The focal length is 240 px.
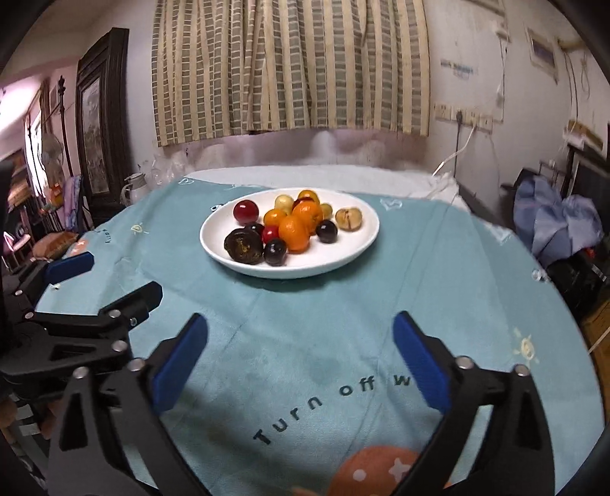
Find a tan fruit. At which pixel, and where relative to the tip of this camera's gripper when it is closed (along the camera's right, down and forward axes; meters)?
[348, 218], offset (0.065, -0.080, 0.200)

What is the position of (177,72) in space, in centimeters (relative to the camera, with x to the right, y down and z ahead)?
(-66.1, -93.6, 84.6)

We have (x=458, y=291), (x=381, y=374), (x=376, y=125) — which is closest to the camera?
(x=381, y=374)

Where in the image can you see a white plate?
(343, 252)

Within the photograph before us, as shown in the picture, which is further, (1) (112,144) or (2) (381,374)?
(1) (112,144)

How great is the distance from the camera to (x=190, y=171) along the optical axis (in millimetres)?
1277

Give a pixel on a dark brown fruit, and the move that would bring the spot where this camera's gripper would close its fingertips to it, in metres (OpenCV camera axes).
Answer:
[244, 246], offset (-0.067, -0.039, 0.137)

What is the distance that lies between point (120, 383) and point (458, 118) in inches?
51.42

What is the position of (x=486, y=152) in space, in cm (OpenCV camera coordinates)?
(94.5, -49.6, 84.3)

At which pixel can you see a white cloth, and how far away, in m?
(305,177), 0.599 m

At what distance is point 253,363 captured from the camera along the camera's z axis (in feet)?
0.584

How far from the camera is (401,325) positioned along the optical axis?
3.71 inches

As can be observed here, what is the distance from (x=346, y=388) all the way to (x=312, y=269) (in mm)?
120

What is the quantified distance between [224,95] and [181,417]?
1173 millimetres

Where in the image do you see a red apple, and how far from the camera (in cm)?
(246,211), 36.1 cm

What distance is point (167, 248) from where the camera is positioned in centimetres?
34.1

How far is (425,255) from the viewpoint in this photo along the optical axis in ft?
0.890

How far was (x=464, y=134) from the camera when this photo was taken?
33.15 inches

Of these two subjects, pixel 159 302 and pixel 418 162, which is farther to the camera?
pixel 418 162

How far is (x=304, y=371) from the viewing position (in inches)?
6.72

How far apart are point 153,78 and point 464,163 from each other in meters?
1.772

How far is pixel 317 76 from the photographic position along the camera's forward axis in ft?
2.842
